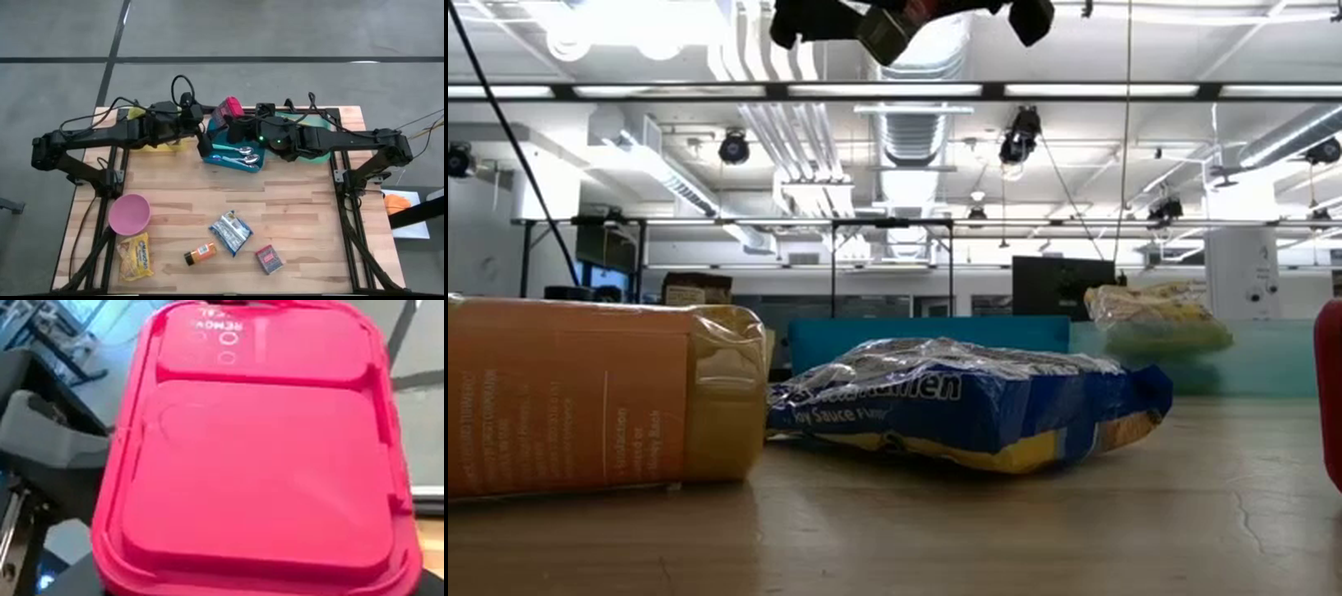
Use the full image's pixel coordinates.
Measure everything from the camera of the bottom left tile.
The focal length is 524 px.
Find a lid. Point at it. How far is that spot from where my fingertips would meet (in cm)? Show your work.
Where the fingertips would meet: pixel (243, 559), depth ~ 10.9 cm
Lid: pixel (253, 459), depth ~ 8.0 cm
Forward = object depth - fingertip depth = 8.0 - 10.9 = -2.9 cm
Right of the fingertips ~ -0.1 cm
Down from the fingertips ~ -2.0 cm
Distance = sqrt(forward**2 + right**2 + down**2) = sqrt((-2.9)**2 + (-0.1)**2 + (-2.0)**2) = 3.5 cm
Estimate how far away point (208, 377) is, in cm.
9.0
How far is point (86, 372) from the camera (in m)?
4.542
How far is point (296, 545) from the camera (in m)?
0.071
